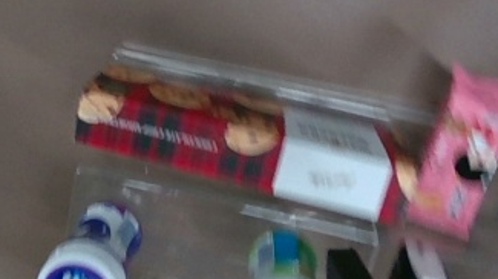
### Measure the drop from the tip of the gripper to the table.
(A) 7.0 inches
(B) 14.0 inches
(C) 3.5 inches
(B) 14.0 inches

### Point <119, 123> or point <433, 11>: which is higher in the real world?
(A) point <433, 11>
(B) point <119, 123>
(B) point <119, 123>

